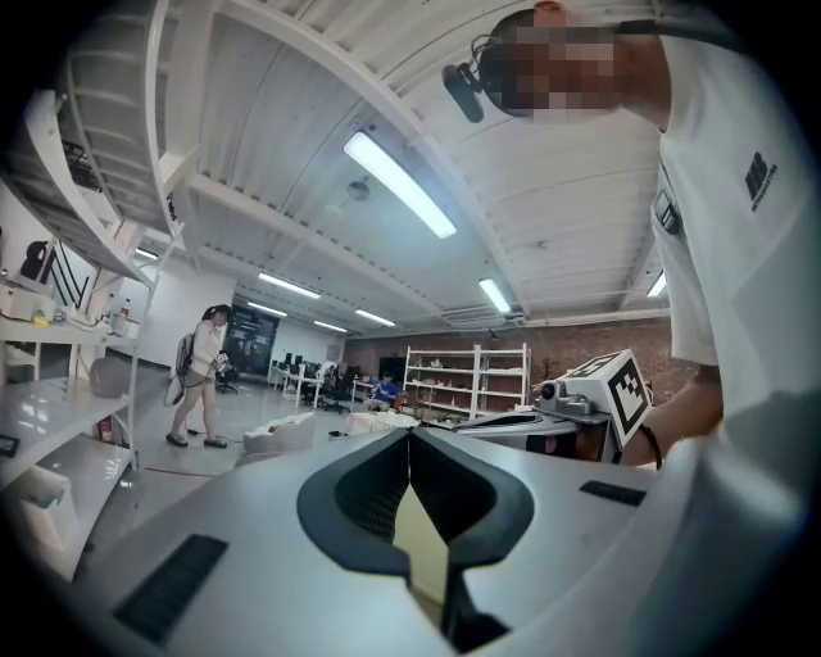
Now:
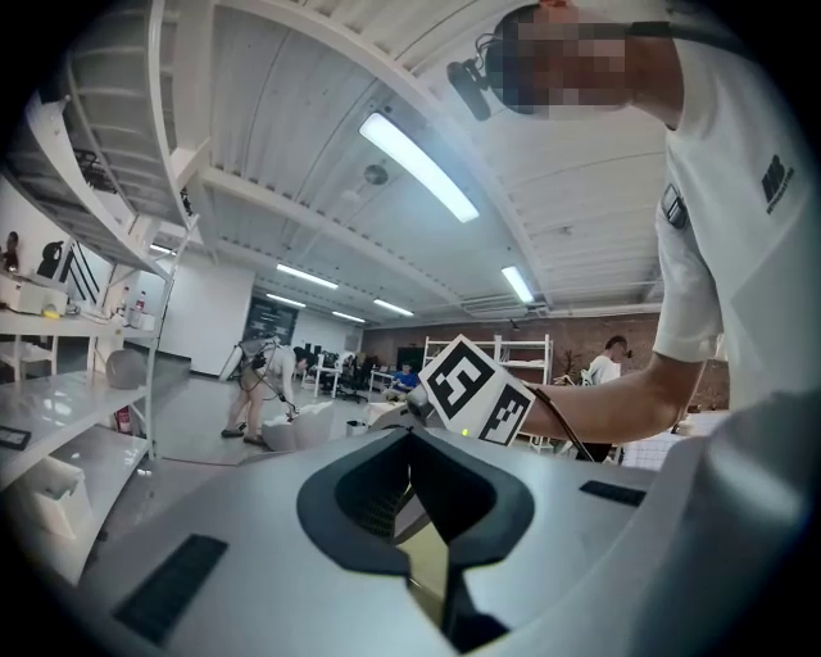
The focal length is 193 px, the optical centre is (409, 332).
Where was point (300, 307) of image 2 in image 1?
[282, 316]
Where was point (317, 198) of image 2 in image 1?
[301, 210]
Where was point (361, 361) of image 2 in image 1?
[342, 371]
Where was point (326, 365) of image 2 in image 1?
[307, 375]
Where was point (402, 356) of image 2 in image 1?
[383, 365]
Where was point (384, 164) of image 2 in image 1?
[366, 181]
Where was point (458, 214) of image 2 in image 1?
[437, 231]
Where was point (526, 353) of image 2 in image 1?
[505, 361]
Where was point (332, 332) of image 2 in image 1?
[314, 342]
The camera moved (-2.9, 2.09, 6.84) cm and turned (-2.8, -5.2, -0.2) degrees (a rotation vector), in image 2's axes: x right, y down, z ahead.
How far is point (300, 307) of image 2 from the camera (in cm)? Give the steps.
Same point in image 1: (282, 316)
Lens distortion: too large to triangulate
Estimated depth ~ 512.6 cm
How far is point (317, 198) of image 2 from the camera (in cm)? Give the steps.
Same point in image 1: (301, 210)
Lens distortion: too large to triangulate
Estimated depth ~ 208.8 cm
